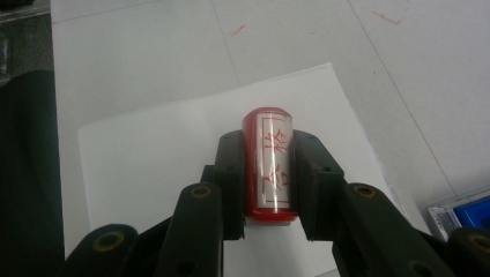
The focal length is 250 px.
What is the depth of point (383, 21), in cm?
16.9
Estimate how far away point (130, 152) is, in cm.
13.6
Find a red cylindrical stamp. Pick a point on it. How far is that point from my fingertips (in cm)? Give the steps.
Where the fingertips would meet: pixel (264, 152), depth ≈ 11.2 cm
Red cylindrical stamp: pixel (266, 125), depth ≈ 9.4 cm
Forward = object depth − fingertip depth = 9.4 − 11.2 = -1.8 cm
Right of the fingertips ≈ -0.1 cm
Down from the fingertips ≈ -1.1 cm
Straight-line distance = √(forward² + right² + down²) = √((-1.8)² + (-0.1)² + (-1.1)²) = 2.1 cm
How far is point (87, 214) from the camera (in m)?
0.126
